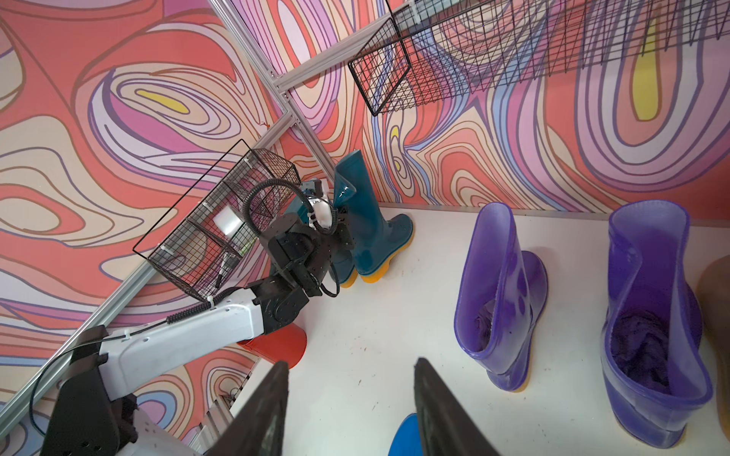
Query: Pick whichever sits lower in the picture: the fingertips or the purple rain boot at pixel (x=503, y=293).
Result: the fingertips
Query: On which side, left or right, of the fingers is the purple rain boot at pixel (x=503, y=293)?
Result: right
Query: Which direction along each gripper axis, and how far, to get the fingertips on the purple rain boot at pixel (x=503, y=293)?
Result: right by 15.0 centimeters, then down by 8.2 centimeters, then forward by 14.1 centimeters
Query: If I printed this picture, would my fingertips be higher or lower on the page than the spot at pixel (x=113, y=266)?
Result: lower
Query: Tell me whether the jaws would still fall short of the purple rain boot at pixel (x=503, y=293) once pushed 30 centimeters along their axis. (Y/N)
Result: N
